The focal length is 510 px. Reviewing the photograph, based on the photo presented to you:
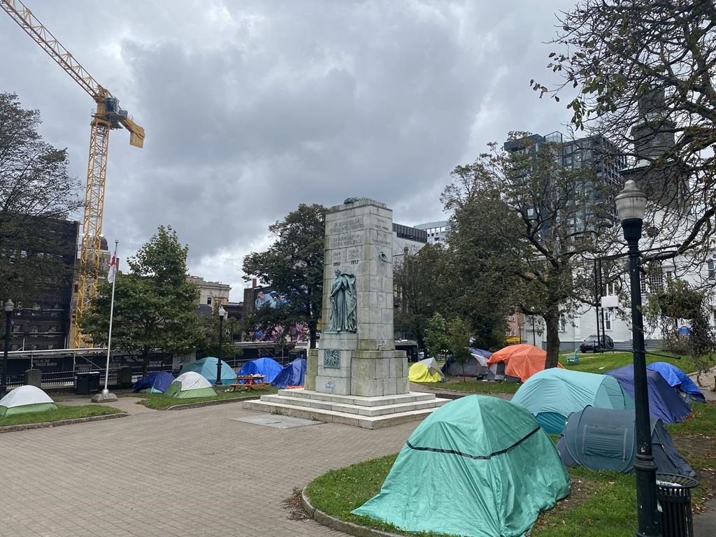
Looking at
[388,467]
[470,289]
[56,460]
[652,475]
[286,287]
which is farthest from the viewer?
[286,287]

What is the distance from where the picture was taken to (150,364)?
30047 millimetres

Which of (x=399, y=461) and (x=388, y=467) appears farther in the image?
(x=388, y=467)

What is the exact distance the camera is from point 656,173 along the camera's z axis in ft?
34.6

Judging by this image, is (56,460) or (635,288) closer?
(635,288)

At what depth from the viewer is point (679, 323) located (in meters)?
11.3

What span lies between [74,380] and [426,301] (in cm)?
2920

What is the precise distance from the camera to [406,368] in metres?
17.1

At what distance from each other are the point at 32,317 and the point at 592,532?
61.1 m

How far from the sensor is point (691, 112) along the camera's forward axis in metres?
8.85

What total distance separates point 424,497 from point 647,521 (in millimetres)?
2579

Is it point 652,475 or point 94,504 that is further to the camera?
point 94,504

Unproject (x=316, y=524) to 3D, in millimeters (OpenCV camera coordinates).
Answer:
(-559, 3434, 6832)

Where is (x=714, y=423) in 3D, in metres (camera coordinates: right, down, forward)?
(9.77, 4.25, 13.95)

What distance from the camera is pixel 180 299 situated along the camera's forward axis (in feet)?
87.2

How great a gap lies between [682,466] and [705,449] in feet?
11.4

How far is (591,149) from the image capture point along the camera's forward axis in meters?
10.7

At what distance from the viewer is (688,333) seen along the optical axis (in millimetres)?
10477

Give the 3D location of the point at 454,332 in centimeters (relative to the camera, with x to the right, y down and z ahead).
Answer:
(589, 389, 3091)

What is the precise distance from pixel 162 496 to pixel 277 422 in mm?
6902

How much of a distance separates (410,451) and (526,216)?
18.5m

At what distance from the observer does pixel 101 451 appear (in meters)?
11.8

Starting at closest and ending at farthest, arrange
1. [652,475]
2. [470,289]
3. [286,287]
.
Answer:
[652,475] → [470,289] → [286,287]
